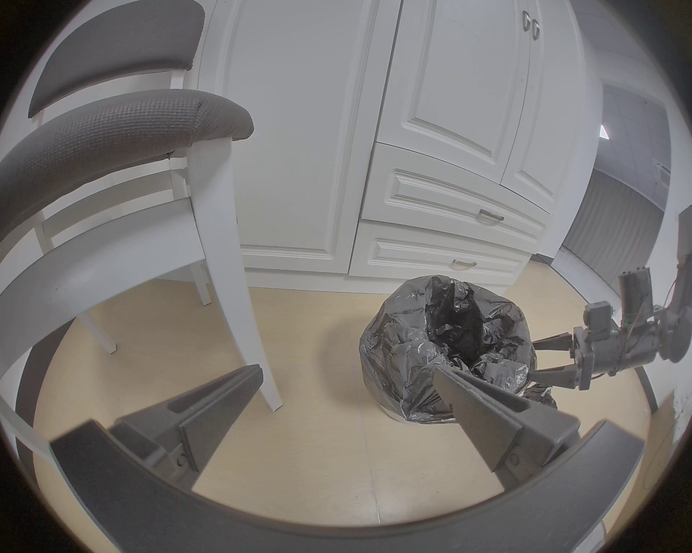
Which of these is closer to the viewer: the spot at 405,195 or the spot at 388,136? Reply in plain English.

The spot at 388,136, I think.

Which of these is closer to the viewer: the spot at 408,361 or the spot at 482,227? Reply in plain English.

The spot at 408,361, I think.

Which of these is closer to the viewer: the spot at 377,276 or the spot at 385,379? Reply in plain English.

The spot at 385,379, I think.

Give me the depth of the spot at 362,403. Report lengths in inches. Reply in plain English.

Roughly 13.9 in from the viewpoint.

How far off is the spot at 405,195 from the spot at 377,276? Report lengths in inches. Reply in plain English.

10.2 in or so.

